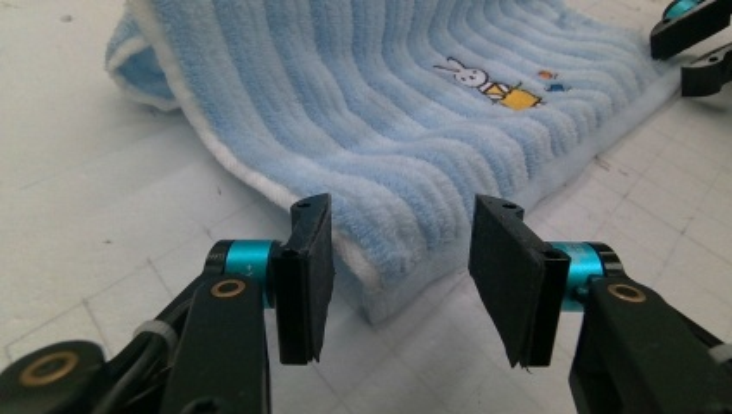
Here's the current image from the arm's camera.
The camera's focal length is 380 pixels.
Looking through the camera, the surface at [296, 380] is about 0.10 meters away.
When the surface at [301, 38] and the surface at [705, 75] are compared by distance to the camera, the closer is the surface at [301, 38].
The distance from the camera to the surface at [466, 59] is 0.21 meters.
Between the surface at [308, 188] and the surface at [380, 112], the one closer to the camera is the surface at [308, 188].
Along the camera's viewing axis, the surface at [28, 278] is 0.11 meters out.
